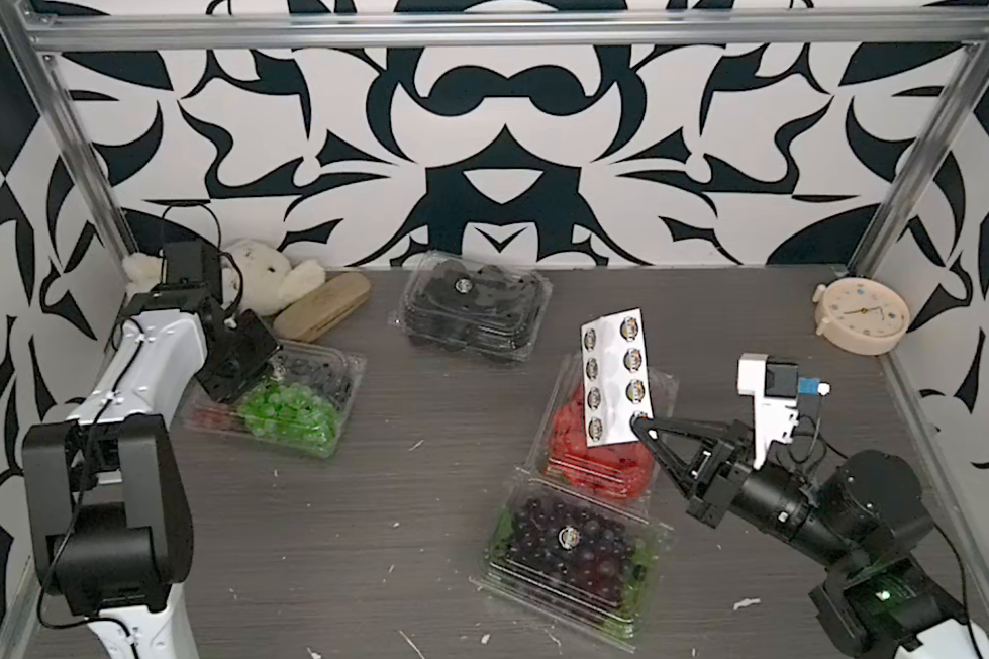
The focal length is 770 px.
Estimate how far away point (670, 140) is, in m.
1.099
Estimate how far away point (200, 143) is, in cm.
108.7
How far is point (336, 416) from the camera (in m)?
0.992
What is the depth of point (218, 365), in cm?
82.5
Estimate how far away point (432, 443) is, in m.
1.027
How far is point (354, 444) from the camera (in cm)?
102.6
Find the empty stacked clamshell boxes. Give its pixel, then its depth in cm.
(454, 296), 109.0 cm
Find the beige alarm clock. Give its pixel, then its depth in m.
(855, 315), 1.139 m
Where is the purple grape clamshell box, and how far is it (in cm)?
(591, 566), 84.2 cm
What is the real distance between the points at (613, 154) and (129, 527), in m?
0.841
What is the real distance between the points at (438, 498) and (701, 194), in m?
0.615
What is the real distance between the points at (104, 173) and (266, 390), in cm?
43.3
